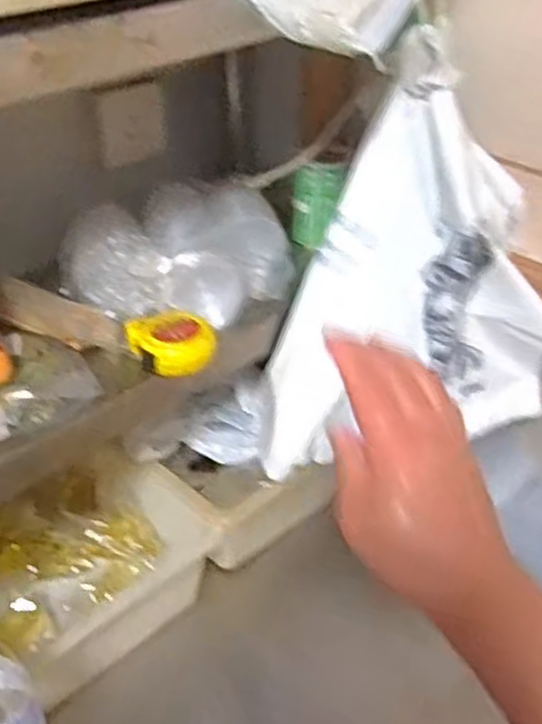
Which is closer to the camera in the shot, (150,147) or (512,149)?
(512,149)

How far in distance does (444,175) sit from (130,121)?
37.7cm

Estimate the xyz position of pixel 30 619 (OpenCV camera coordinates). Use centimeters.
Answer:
(-25.2, 27.0, 80.9)

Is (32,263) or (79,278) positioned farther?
(32,263)

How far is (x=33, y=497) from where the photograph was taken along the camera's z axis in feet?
2.95

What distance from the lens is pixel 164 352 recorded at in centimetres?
67.9

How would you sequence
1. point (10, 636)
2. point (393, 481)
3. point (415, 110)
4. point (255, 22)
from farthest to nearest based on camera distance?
1. point (10, 636)
2. point (415, 110)
3. point (255, 22)
4. point (393, 481)

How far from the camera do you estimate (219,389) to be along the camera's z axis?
0.87 metres

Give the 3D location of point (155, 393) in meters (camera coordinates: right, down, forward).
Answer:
(-0.102, 0.028, 0.689)

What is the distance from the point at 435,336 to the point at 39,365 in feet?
1.21

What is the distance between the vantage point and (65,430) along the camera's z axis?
0.64 meters

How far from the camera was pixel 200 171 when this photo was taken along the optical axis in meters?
0.96

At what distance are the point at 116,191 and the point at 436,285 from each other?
41.5cm

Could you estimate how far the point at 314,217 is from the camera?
85.8 cm

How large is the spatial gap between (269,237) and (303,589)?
39.6 cm

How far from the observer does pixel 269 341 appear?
2.558 ft

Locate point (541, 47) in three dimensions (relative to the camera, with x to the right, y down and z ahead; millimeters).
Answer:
(240, -279, 713)

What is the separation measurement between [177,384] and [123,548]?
25.2cm

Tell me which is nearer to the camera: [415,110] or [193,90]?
[415,110]

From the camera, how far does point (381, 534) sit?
366mm

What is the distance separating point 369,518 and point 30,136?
66.9 centimetres

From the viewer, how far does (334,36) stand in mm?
574

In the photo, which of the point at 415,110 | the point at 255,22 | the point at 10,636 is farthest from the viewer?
the point at 10,636
